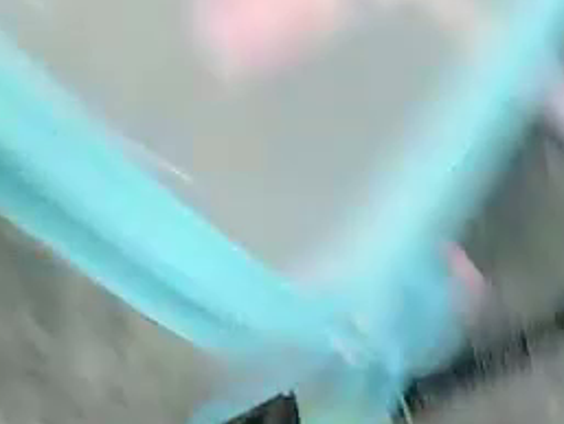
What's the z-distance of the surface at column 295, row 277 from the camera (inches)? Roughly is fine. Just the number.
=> 10
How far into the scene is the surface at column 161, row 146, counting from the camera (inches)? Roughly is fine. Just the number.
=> 11
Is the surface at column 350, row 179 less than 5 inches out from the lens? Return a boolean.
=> false
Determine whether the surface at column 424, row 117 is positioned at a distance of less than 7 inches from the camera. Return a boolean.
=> false
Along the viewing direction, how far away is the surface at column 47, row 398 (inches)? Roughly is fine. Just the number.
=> 11
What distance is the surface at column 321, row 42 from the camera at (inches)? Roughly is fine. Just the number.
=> 10
